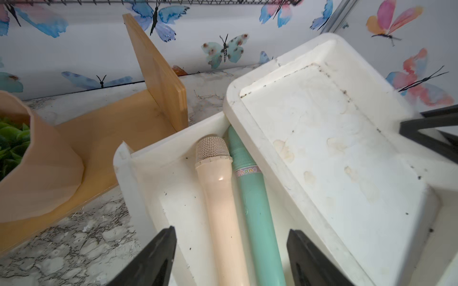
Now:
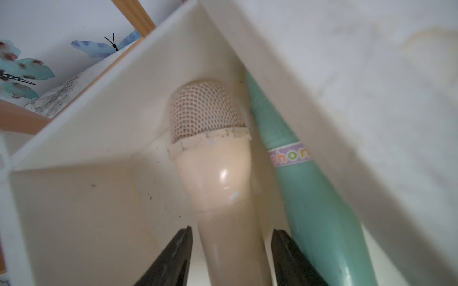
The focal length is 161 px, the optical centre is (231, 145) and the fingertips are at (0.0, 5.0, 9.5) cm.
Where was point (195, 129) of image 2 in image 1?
[214, 154]
